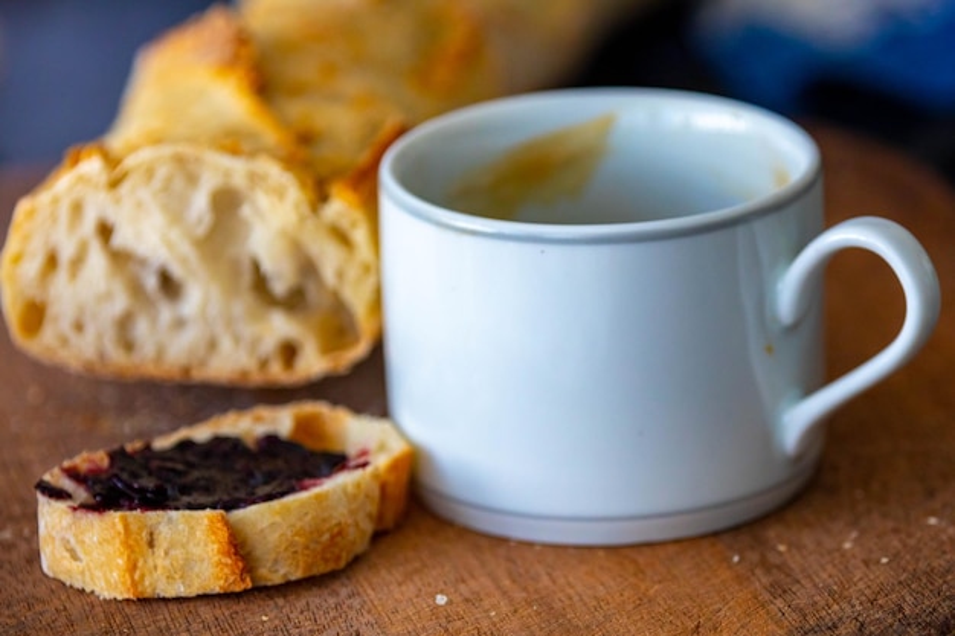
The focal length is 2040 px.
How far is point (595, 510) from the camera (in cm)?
38.8
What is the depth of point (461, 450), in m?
0.396
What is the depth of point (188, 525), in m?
0.368
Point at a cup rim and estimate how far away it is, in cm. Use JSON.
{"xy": [595, 228], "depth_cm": 36.9}
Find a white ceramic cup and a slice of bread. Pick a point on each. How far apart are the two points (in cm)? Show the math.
White ceramic cup: pixel (623, 318), depth ≈ 37.4 cm
Slice of bread: pixel (229, 533), depth ≈ 36.9 cm
Gap in the image plane ≈ 8.1 cm
Depth gap = 37.4 - 36.9 = 0.5 cm
Distance = √(gap in the image plane² + depth gap²) = √(8.1² + 0.5²) = 8.1 cm
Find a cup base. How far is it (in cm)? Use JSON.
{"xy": [615, 523], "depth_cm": 38.9}
